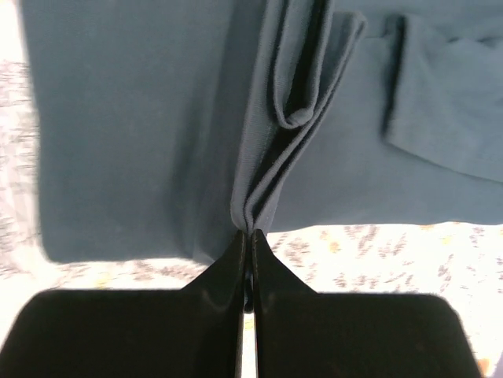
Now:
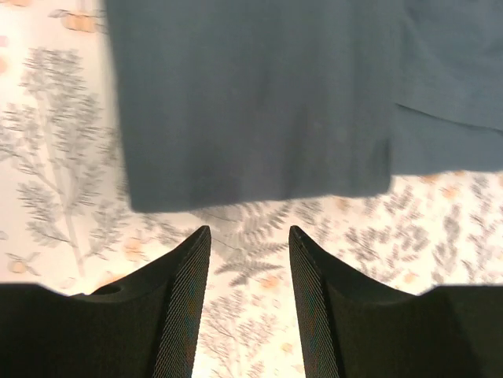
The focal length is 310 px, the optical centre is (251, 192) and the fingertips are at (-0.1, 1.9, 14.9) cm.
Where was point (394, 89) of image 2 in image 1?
[400, 133]
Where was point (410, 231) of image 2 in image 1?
[401, 278]
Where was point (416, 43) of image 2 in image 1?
[430, 90]
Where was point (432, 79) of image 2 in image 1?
[443, 129]
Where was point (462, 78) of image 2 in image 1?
[473, 128]
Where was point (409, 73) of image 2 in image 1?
[420, 120]
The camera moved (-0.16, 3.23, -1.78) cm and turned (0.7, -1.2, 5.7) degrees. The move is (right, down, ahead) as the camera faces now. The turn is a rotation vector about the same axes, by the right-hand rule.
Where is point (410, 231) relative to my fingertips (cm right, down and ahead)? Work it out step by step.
In image 1: (401, 278)
Lens distortion: small
Corrected for the turn = (401, 278) rotated by (-0.7, 1.2, -5.7) degrees = (418, 267)
Parallax in y = 267 − 231 = 36 px
Pixels from centre = 267 − 192 = 75 px
Depth = (focal length × move down − pixels from centre × move ahead) ÷ parallax = (310 × 3.23 − 75 × (-1.78)) ÷ 36 = (1001.3 − (-133.5)) ÷ 36 = 1134.8 ÷ 36 = 31.5 cm
Right of the camera ≈ 16.4 cm
Down from the camera ≈ 4.0 cm
From the fingertips = (right, down, depth) − fingertips = (16.4, 4.0, 31.5) − (-0.1, 1.9, 14.9) = (16.5, 2.1, 16.6) cm
Between the fingers? no
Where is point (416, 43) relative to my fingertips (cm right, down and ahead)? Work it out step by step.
In image 1: (430, 90)
Lens distortion: small
Corrected for the turn = (430, 90) rotated by (-0.7, 1.2, -5.7) degrees = (427, 75)
Parallax in y = 75 − 43 = 32 px
Pixels from centre = 75 − 192 = -117 px
Depth = (focal length × move down − pixels from centre × move ahead) ÷ parallax = (310 × 3.23 − (-117) × (-1.78)) ÷ 32 = (1001.3 − 208.26) ÷ 32 = 793.04 ÷ 32 = 24.8 cm
Right of the camera ≈ 13.4 cm
Down from the camera ≈ -12.1 cm
From the fingertips = (right, down, depth) − fingertips = (13.4, -12.1, 24.8) − (-0.1, 1.9, 14.9) = (13.5, -14.0, 9.9) cm
Between the fingers? no
